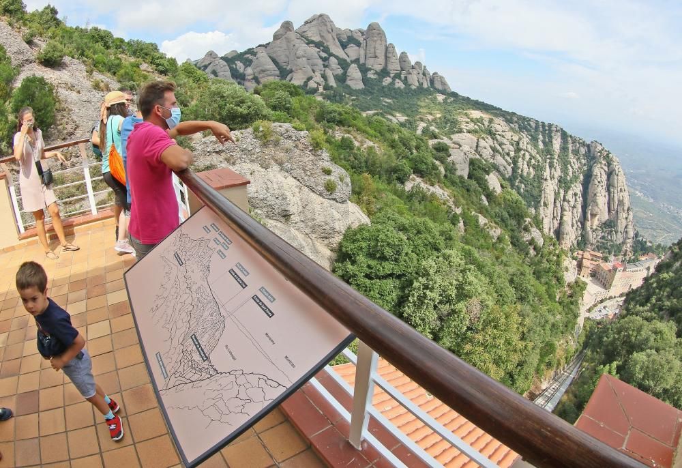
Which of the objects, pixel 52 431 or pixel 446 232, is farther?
pixel 446 232

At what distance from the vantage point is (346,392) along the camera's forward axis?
1793 millimetres

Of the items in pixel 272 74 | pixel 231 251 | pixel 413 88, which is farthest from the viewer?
pixel 413 88

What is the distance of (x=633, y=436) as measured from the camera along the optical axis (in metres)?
1.59

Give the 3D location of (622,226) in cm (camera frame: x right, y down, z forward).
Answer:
(5068, -141, 6675)

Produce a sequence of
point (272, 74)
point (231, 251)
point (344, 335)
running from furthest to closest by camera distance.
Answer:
point (272, 74)
point (231, 251)
point (344, 335)

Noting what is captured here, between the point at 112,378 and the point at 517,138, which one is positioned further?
the point at 517,138

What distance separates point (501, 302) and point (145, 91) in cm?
1471

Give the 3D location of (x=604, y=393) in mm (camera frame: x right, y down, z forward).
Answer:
(1546, 934, 2174)

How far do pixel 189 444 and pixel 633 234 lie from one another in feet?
292

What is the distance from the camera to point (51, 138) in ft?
39.0

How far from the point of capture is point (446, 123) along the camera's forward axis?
57.2 metres

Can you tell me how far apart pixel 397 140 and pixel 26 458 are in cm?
2671

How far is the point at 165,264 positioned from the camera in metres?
1.61

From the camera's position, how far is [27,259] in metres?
3.93

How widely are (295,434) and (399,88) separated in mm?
73485

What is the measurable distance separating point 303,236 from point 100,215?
24.4 ft

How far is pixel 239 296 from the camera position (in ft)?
3.86

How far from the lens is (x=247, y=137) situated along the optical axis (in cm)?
1188

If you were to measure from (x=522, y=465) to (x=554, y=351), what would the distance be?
68.8 feet

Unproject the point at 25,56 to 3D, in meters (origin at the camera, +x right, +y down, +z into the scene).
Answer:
(-11.60, -6.53, 13.62)

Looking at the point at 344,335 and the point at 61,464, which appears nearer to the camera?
the point at 344,335

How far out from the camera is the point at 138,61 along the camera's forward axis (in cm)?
1800
